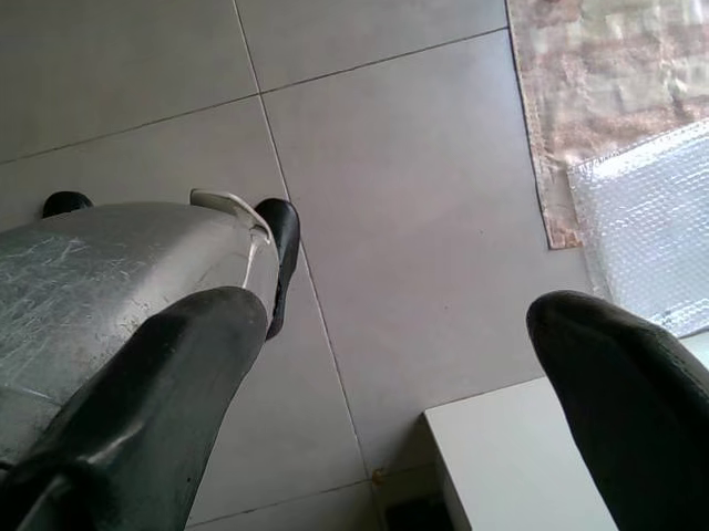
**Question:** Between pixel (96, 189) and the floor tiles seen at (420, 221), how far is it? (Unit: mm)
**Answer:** ~443mm

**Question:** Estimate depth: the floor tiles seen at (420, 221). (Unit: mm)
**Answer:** ~629mm

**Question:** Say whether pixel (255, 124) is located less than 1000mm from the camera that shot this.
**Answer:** yes

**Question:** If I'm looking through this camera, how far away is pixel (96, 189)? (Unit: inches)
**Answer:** ~23.7in

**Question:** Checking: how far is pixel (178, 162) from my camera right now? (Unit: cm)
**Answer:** ~60.3cm

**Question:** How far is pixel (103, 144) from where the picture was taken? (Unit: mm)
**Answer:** ~594mm

